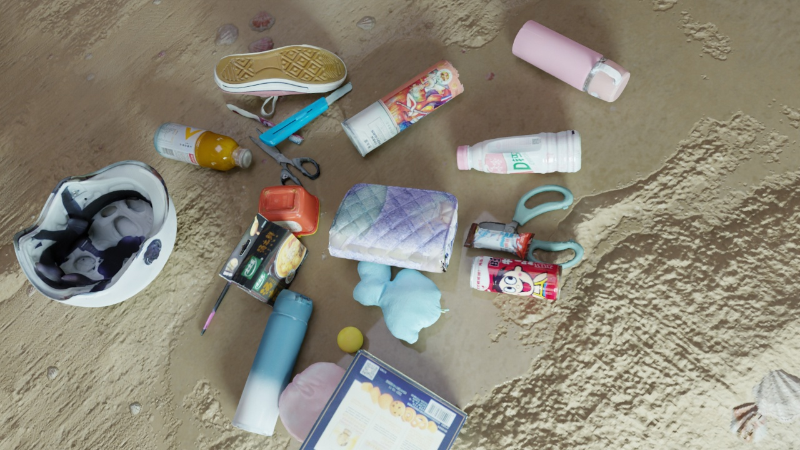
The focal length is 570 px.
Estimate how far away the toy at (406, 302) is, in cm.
89.7
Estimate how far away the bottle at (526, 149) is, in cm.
93.9
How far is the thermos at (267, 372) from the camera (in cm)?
89.1
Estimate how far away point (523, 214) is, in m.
0.907
